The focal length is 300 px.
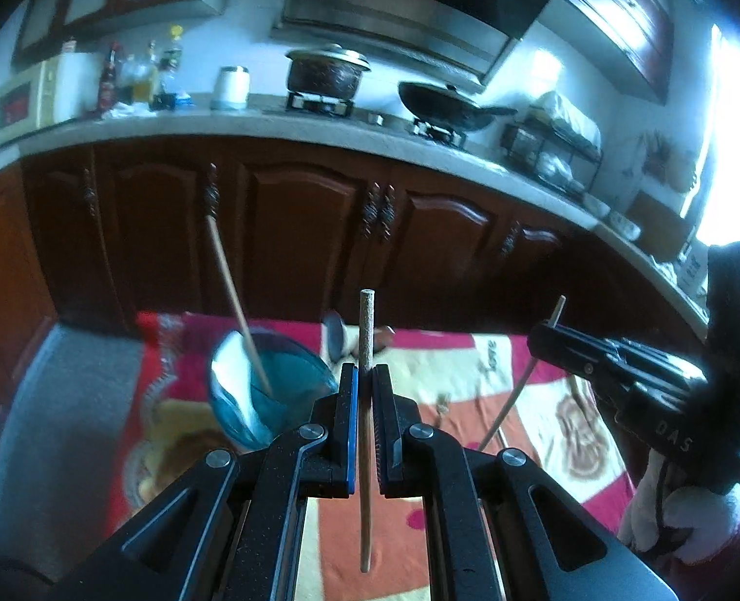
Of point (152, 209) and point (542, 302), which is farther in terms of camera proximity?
point (542, 302)

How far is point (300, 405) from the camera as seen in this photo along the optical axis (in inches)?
10.82

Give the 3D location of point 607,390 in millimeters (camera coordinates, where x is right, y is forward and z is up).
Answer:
(106, 98, -40)

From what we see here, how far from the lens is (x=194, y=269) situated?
74.9cm

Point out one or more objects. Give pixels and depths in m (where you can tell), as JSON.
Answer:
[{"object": "possible fork", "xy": [444, 401], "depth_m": 0.438}, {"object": "blanket", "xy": [376, 558], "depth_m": 0.236}, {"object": "patchwork cloth", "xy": [464, 379], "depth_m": 0.465}, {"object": "brown chopstick", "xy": [365, 422]}]

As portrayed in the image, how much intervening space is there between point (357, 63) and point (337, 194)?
39.6 centimetres

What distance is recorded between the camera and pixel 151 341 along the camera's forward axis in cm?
36.0

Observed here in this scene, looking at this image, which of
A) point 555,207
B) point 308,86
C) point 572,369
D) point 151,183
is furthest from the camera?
point 555,207

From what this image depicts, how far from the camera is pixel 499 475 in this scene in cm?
6.3

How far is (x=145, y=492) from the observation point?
214 mm

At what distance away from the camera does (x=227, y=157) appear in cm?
58.3

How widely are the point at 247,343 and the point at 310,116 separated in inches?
24.45

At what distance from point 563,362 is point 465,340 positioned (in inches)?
14.44

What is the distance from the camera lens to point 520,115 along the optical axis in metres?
1.067

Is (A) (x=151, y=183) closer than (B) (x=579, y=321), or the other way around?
(A) (x=151, y=183)

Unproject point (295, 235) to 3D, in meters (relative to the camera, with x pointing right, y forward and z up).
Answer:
(-0.191, 0.749, 0.167)

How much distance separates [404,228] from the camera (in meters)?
0.786

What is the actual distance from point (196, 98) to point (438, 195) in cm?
99.5
